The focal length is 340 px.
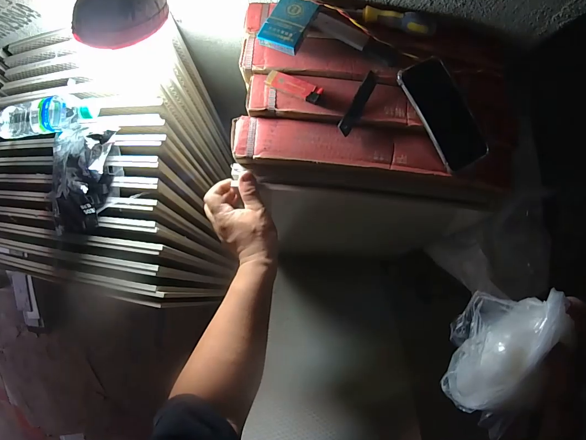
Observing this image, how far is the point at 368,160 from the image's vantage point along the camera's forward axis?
1.442 ft

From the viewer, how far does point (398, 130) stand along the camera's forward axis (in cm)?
44.1

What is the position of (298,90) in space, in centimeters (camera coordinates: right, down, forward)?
(0.9, -17.3, 43.4)

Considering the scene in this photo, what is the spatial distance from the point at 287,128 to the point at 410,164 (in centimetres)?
17.2

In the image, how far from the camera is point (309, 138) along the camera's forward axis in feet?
1.456

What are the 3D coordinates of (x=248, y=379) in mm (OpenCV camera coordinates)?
(-50, 190, 373)

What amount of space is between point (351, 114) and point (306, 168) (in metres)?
0.095

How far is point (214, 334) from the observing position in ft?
1.254

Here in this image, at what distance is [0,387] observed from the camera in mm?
1249

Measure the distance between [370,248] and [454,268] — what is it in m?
0.282

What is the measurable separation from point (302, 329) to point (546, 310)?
0.746 m

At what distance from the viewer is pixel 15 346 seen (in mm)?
1290

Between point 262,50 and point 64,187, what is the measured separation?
1.175 feet

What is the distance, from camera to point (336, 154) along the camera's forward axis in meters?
0.442

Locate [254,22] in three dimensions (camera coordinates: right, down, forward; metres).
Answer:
(-0.052, -0.292, 0.442)

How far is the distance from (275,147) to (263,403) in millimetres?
543

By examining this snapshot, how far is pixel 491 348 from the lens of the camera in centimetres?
26.4

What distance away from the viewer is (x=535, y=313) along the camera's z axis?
24.1cm
